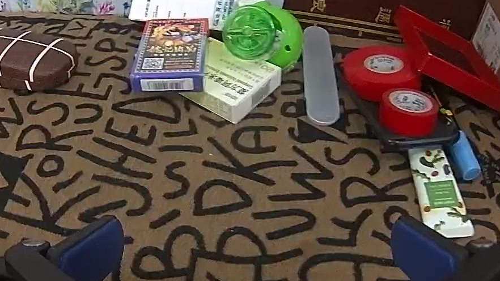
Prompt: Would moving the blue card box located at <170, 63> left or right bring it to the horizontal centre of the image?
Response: right

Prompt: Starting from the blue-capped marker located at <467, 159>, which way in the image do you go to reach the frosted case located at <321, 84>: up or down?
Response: up

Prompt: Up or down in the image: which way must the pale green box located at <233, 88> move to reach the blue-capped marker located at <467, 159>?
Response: down

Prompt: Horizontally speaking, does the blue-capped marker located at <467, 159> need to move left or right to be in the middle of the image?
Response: left

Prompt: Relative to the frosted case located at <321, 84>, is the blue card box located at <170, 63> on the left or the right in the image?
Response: left

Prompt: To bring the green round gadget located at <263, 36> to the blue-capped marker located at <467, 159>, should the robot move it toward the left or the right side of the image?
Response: right

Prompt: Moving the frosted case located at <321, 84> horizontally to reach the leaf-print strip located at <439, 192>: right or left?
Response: right

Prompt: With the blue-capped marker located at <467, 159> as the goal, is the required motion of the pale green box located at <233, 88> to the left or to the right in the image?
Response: right

